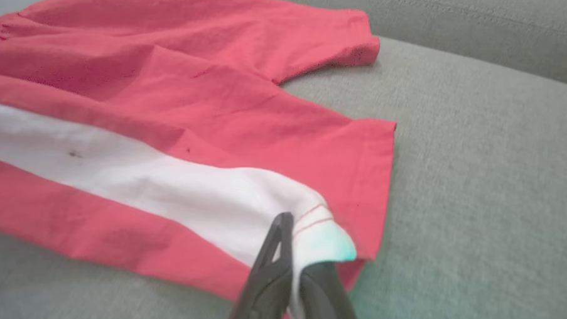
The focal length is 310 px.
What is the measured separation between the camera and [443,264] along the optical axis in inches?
5.60

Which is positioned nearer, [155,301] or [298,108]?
[155,301]

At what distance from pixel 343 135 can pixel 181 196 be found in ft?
0.328

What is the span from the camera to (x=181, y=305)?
0.143m

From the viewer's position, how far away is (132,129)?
17.6cm

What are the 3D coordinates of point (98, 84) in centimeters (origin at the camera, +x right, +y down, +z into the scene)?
(-12.9, -5.2, 22.3)

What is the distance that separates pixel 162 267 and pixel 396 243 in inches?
4.60

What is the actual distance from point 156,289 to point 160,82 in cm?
14.1

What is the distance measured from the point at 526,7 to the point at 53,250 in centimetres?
49.7

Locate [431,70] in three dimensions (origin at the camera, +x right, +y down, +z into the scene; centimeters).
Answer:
(11.5, -6.9, 24.5)

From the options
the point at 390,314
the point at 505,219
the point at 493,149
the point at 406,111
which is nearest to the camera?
the point at 390,314

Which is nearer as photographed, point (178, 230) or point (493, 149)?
point (178, 230)

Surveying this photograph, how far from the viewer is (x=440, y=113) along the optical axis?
0.208 m

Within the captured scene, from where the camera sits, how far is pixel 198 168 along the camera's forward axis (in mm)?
151

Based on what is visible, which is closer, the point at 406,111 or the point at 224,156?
the point at 224,156

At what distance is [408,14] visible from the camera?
395 mm

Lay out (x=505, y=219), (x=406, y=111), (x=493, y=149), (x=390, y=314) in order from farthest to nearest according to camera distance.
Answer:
(x=406, y=111) → (x=493, y=149) → (x=505, y=219) → (x=390, y=314)

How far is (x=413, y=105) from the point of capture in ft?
0.704

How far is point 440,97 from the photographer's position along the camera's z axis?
0.221m

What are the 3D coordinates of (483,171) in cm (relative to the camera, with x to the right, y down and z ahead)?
(11.5, 0.7, 17.4)

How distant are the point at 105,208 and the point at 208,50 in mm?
150

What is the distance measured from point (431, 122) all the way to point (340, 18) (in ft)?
0.442

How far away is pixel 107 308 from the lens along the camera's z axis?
14.6 cm
